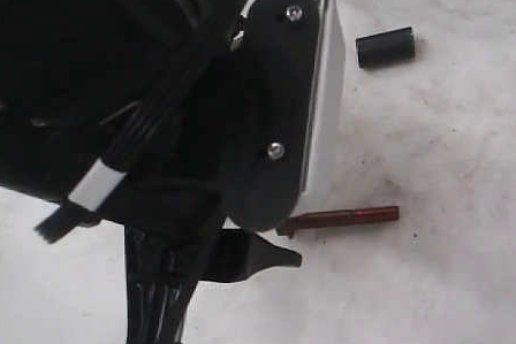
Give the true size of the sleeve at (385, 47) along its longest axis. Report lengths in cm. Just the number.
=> 3.4
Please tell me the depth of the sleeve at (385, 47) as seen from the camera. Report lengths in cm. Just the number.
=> 33.5
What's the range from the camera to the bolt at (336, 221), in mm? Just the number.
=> 332
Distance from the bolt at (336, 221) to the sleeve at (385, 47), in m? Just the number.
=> 0.107
